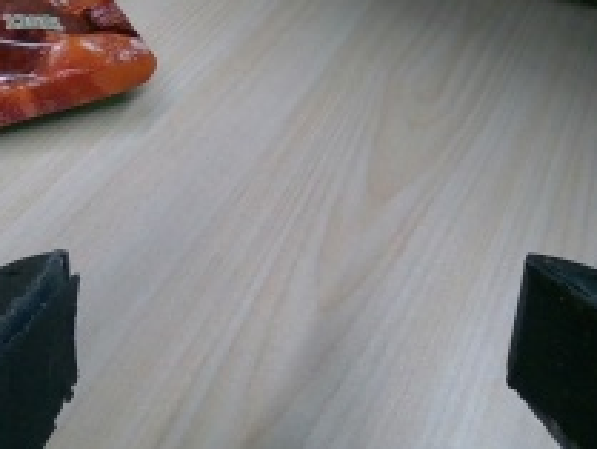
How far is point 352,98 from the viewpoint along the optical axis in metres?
0.21

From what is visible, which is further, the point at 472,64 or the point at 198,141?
the point at 472,64

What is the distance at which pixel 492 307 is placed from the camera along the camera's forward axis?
178 millimetres

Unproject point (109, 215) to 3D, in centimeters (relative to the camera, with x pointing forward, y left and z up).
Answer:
(16.3, 5.1, 0.2)

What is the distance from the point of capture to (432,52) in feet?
0.78

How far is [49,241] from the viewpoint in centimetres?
15.4

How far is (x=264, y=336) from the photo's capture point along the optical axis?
0.15 metres

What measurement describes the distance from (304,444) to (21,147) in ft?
0.36

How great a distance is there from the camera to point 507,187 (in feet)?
0.68

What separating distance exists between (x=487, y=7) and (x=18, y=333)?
0.25 m

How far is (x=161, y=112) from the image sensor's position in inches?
7.41

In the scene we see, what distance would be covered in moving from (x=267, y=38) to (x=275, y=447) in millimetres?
142

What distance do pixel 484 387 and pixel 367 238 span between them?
0.05 metres

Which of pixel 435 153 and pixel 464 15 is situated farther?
pixel 464 15

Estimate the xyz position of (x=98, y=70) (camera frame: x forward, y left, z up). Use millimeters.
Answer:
(174, 57, 44)

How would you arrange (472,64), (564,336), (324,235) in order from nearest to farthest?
(564,336), (324,235), (472,64)

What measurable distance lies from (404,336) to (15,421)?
11.3cm

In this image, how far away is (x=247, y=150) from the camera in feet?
0.62

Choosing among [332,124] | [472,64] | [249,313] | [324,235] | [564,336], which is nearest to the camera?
[564,336]

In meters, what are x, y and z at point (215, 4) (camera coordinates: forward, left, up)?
(0.225, 0.030, 0.079)

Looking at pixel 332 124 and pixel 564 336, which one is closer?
pixel 564 336

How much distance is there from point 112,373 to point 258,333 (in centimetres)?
3.7

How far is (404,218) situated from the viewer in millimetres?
188
